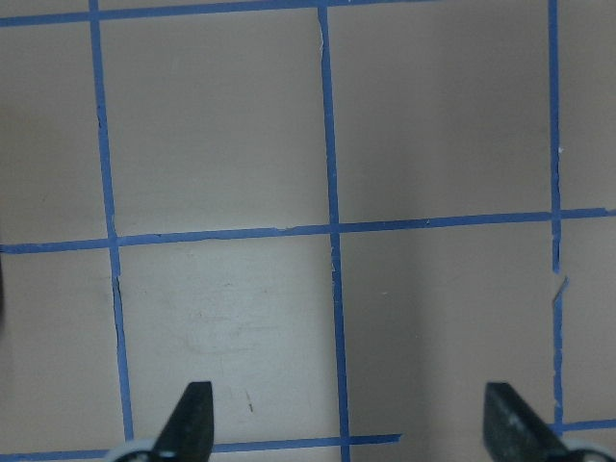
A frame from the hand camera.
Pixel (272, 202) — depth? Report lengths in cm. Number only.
47.9
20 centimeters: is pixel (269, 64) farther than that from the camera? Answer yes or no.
Yes.
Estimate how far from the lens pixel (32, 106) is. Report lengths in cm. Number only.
46.9
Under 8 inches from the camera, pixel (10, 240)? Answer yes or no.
No.
